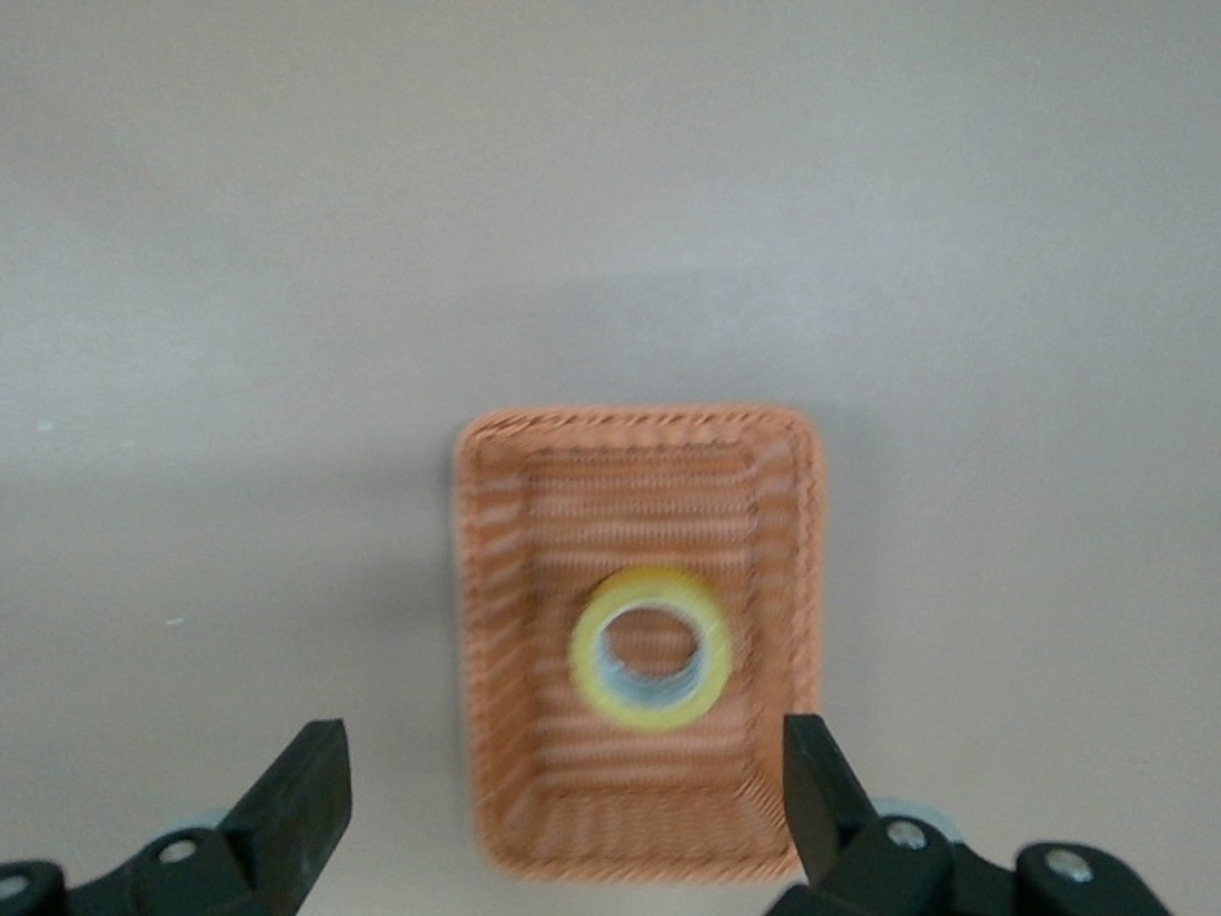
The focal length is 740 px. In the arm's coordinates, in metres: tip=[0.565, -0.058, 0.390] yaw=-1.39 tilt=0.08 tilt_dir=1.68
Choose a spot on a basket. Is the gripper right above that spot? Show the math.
Basket: at (640, 840)
Going straight down, the gripper lands at: (637, 483)
Error right in the image ≈ 0.001 m
Error up in the image ≈ -0.265 m
Image right, in the arm's axes = (cos(yaw), sin(yaw)) = (cos(-1.39), sin(-1.39)) = (0.180, -0.984)
Image up, in the arm's axes = (-sin(yaw), cos(yaw)) = (0.984, 0.180)
Move = error right * image right + error up * image up = 0.001 * (0.180, -0.984) + (-0.265) * (0.984, 0.180) = (-0.261, -0.049) m
Target = tip + move = (0.565, -0.058) + (-0.261, -0.049) = (0.304, -0.107) m
Length of the move = sqrt((-0.261)^2 + (-0.049)^2) = 0.266 m
Lined up (within 0.02 m)? 0.266 >= 0.02, so no
